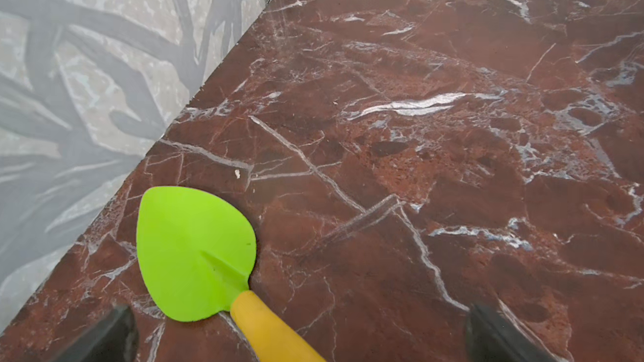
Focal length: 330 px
**In image terms, is the green toy shovel at column 195, row 254 left of the end effector? Write 1 for yes and 0 for no.**
1

**Distance the end effector must still advance to draw even with the green toy shovel at column 195, row 254? A rough figure will do.**
approximately 104 millimetres

